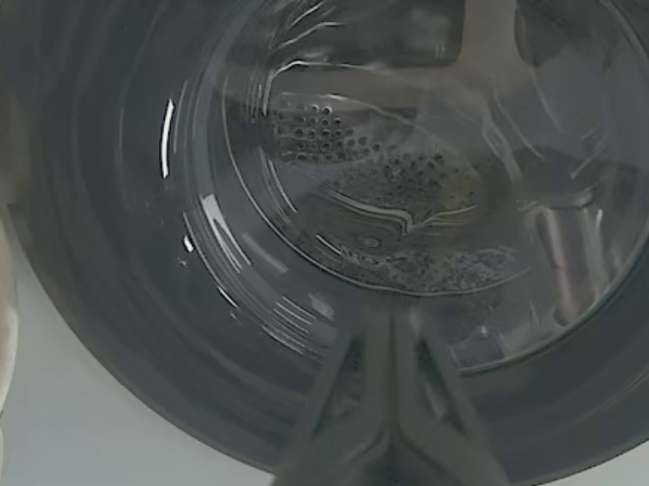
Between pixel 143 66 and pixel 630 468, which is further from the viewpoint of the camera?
pixel 630 468

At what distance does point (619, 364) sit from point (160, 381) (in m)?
0.313

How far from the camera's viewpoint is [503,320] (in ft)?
1.657

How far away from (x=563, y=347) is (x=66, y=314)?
33.3 cm

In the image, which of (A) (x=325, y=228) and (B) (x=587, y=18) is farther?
(A) (x=325, y=228)

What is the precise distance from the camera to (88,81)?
42.0cm

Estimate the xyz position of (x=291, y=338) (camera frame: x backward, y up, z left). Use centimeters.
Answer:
(-53.1, -6.9, 2.5)

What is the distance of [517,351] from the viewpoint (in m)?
0.507

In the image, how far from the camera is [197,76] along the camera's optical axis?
0.456 metres

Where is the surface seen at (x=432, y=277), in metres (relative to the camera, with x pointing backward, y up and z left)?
(-0.513, -0.025, -0.074)

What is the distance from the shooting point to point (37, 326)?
56.8cm

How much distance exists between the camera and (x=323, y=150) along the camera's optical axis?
0.492 metres

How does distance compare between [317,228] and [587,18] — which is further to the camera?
[317,228]

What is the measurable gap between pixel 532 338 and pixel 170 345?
0.247m

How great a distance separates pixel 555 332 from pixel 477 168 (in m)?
0.127

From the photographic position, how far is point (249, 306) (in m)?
0.525

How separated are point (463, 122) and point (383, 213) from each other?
8.5 centimetres

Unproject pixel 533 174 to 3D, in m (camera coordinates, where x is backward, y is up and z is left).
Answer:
(-0.461, 0.043, -0.132)

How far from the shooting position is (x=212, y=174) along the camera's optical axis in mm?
504

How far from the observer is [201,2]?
41.5 centimetres

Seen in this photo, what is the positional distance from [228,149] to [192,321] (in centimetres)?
11.8
